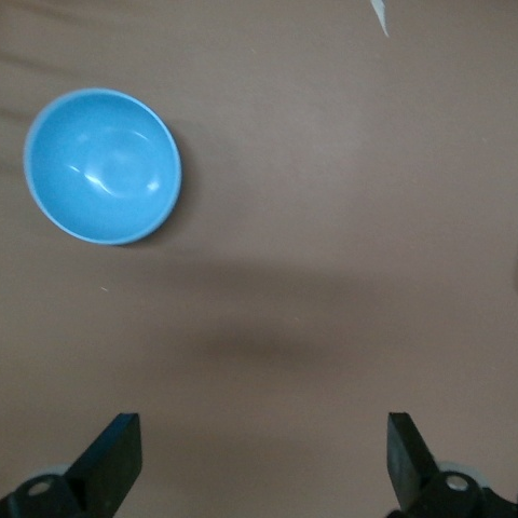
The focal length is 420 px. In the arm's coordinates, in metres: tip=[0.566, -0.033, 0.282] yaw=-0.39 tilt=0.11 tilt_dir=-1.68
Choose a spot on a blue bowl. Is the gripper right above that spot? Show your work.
Blue bowl: pixel (101, 159)
Going straight down, the gripper lands at: (273, 270)
Offset right in the image ≈ -0.163 m
Offset up in the image ≈ 0.119 m
Image right, in the arm's axes = (cos(yaw), sin(yaw)) = (cos(-0.39), sin(-0.39)) = (0.925, -0.380)
Image up, in the arm's axes = (-sin(yaw), cos(yaw)) = (0.380, 0.925)
Move = offset right × image right + offset up × image up = -0.163 × (0.925, -0.380) + 0.119 × (0.380, 0.925) = (-0.106, 0.172) m
New position = tip + move = (0.566, -0.033) + (-0.106, 0.172) = (0.460, 0.139) m
Length of the move = √((-0.106)² + 0.172²) = 0.202 m
Lined up (within 0.02 m)? 0.202 ≥ 0.02, so no
